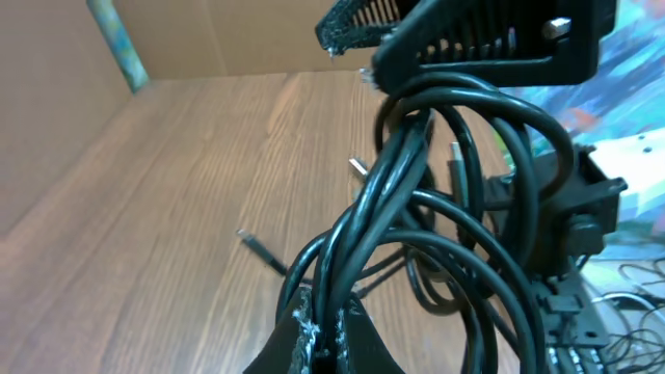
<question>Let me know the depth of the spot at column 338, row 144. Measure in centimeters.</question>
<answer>About 62.6 centimeters</answer>
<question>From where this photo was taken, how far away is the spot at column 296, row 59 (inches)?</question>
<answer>About 32.0 inches</answer>
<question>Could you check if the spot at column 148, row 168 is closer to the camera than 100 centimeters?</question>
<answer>Yep</answer>
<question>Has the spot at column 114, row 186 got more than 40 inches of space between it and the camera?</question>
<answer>Nope</answer>
